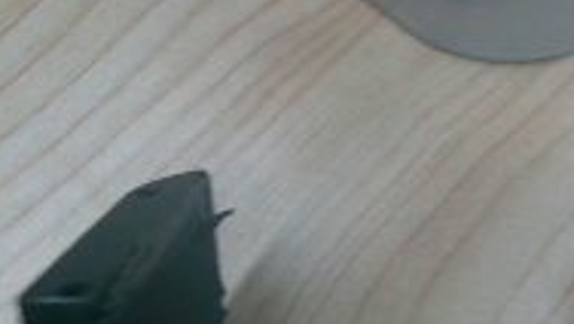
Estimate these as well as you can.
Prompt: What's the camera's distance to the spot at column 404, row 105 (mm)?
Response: Close to 120 millimeters.

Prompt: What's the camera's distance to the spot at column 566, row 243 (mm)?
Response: Close to 103 millimeters.

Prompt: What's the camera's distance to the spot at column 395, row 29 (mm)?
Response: Close to 127 millimeters.

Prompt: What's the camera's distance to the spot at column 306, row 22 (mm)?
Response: Close to 131 millimeters.

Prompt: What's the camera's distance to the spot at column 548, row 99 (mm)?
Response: Close to 116 millimeters.

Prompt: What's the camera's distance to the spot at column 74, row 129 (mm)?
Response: Close to 127 millimeters.

